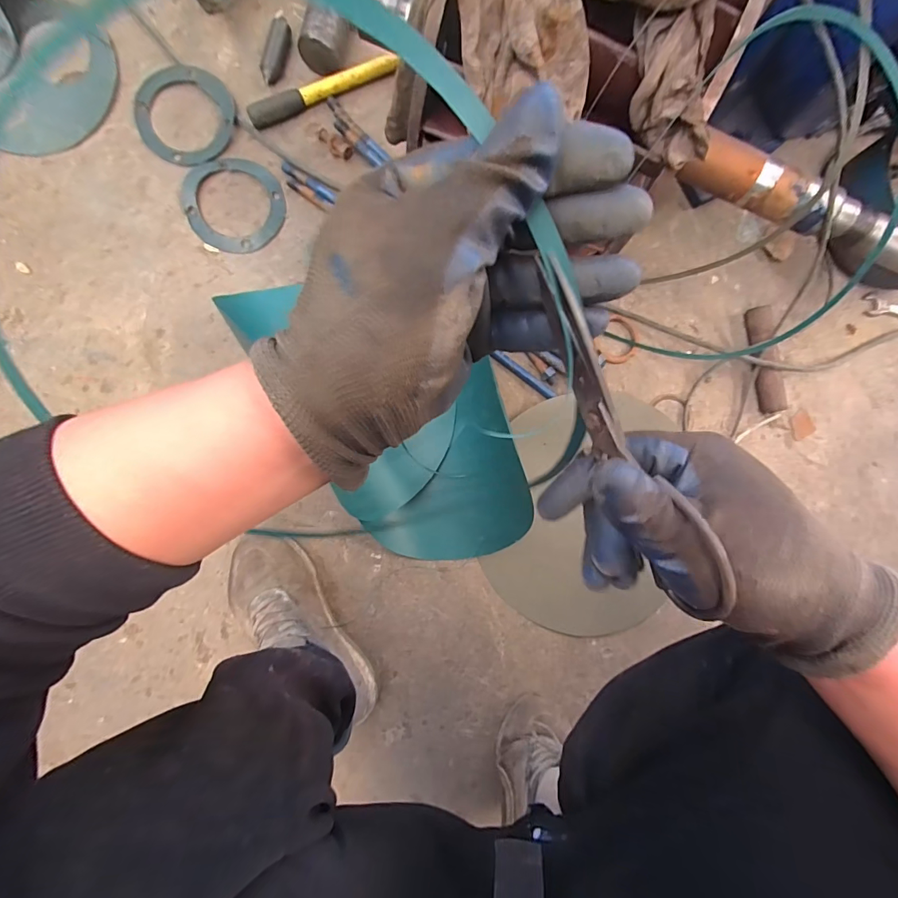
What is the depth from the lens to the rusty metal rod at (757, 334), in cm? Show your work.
Edge pixels: (756, 306), (775, 414)
True size parallel to the image plane ≈ 18.4 cm
Apparent size = sqrt((775 - 756)^2 + (414 - 306)^2) = 110 px
Focal length ≈ 430 px
Distance = focal length * true size / apparent size = 430 * 18.4 / 110 = 71.9 cm
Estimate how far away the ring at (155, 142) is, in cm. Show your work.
Edge pixels: (134, 114), (237, 114)
True size parallel to the image plane ≈ 16.0 cm
Apparent size = 237 - 134 = 103 px
Distance = focal length * true size / apparent size = 430 * 16.0 / 103 = 66.8 cm
